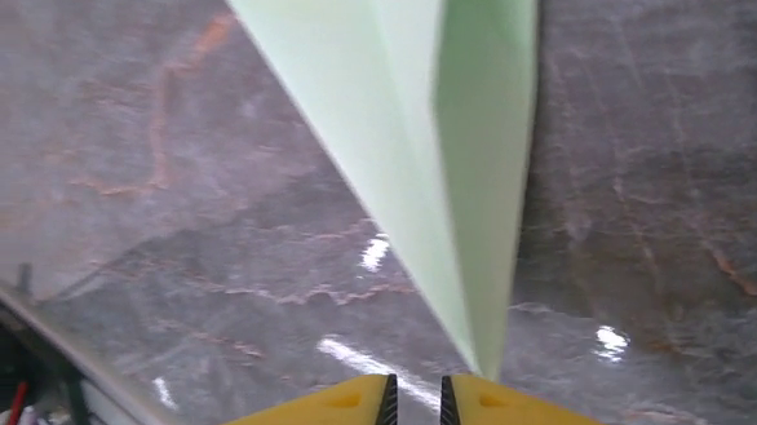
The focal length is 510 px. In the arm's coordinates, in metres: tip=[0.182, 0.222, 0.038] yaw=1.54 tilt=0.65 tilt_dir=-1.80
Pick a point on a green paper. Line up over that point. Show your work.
Green paper: at (389, 9)
Going straight down, the gripper lands at: (478, 342)
Error right in the picture ~ -0.029 m
Error up in the picture ~ 0.068 m
Picture right, in the arm's axes = (cos(yaw), sin(yaw)) = (cos(1.54), sin(1.54)) = (0.031, 1.000)
Picture up, in the arm's axes = (-sin(yaw), cos(yaw)) = (-1.000, 0.031)
Move = error right * picture right + error up * picture up = -0.029 * (0.031, 1.000) + 0.068 * (-1.000, 0.031) = (-0.069, -0.027) m
New position = tip + move = (0.182, 0.222) + (-0.069, -0.027) = (0.113, 0.195) m
Length of the move = sqrt((-0.069)**2 + (-0.027)**2) = 0.074 m
Lined up before the move (within 0.02 m)? 0.074 >= 0.02, so no
